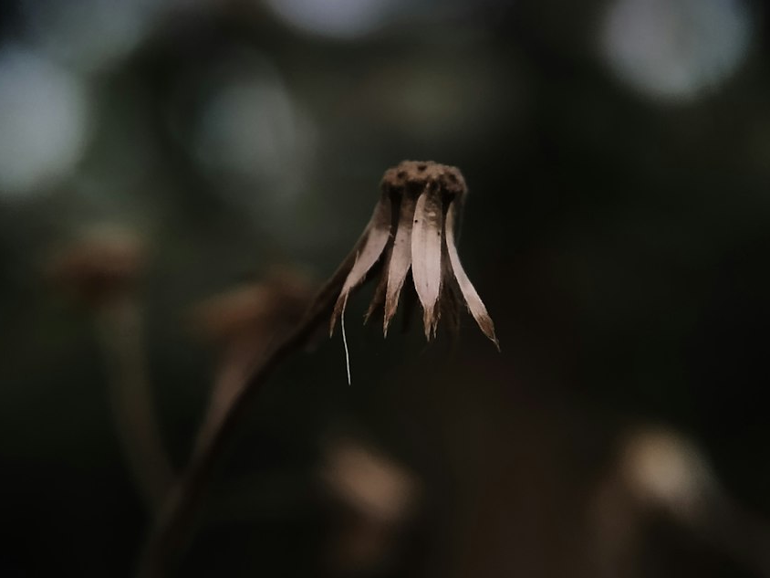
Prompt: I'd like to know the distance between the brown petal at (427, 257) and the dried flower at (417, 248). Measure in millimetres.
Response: 1 mm

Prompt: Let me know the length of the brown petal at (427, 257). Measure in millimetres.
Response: 12 mm

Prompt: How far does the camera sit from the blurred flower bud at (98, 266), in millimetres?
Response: 168 mm

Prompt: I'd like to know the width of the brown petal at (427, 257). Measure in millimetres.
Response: 2 mm

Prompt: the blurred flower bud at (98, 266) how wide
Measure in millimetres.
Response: 9 mm

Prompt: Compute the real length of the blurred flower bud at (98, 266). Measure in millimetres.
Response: 13 mm

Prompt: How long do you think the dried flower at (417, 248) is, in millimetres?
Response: 15 mm

